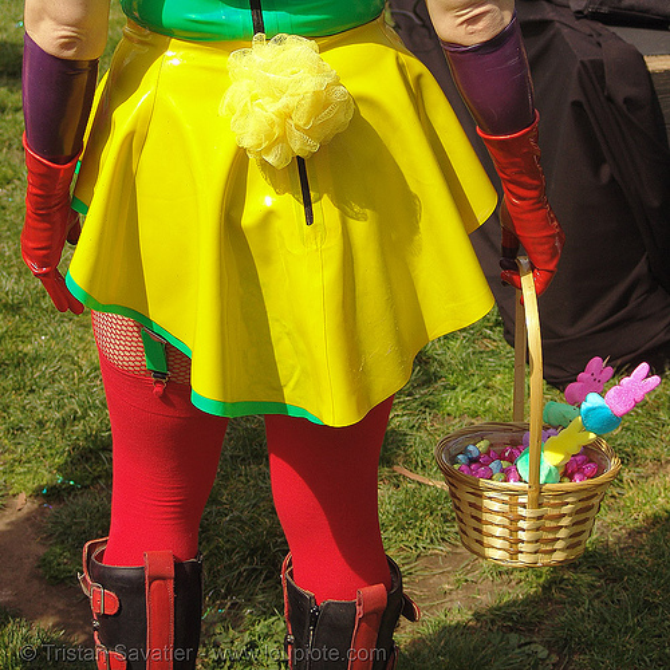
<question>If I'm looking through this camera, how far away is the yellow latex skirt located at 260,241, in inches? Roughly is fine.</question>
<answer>around 68in</answer>
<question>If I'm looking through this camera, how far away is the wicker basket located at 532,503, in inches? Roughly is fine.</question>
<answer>around 78in</answer>
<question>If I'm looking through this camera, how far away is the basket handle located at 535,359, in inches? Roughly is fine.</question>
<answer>around 76in</answer>
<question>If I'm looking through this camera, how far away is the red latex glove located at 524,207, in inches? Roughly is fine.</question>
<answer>around 74in</answer>
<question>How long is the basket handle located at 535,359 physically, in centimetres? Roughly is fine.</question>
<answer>around 33cm</answer>
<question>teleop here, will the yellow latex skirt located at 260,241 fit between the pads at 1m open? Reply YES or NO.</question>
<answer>YES</answer>
